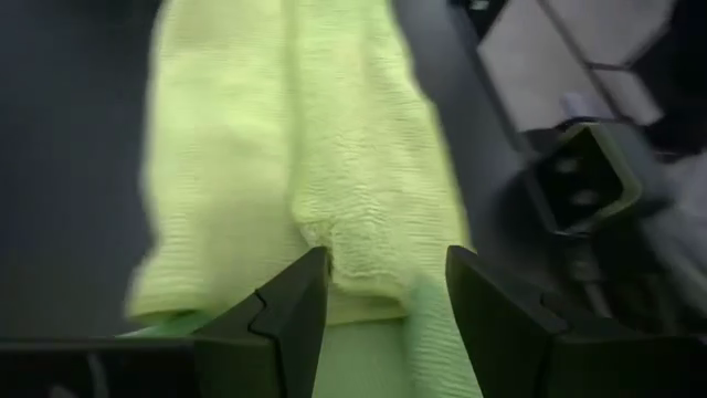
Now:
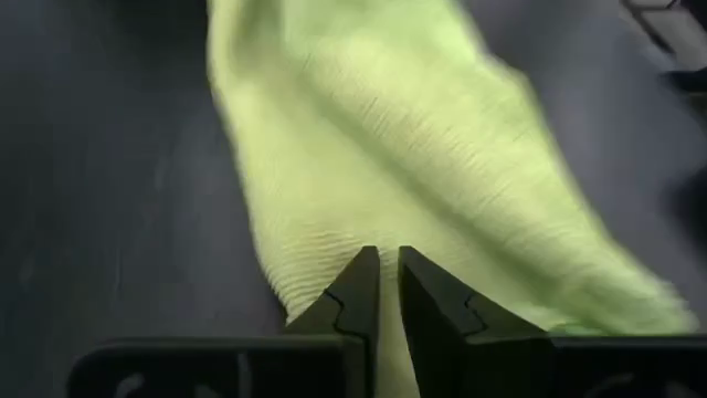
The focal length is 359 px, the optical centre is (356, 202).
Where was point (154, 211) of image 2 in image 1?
out of view
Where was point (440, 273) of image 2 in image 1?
on the gripper
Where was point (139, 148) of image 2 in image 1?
out of view
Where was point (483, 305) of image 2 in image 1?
on the gripper
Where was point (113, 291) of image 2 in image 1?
out of view
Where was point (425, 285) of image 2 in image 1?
on the gripper
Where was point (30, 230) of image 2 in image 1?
out of view
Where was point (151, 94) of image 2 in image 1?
out of view
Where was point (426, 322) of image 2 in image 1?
on the gripper
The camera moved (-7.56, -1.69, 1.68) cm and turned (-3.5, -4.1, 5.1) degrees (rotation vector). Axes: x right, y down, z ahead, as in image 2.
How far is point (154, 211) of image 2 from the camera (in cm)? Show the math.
In image 1: out of view, so can't triangulate
Depth by eye ~ 11.8 cm
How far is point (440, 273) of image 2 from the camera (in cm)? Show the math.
In image 1: it moves with the camera, so can't triangulate
Depth by eye ~ 8.5 cm
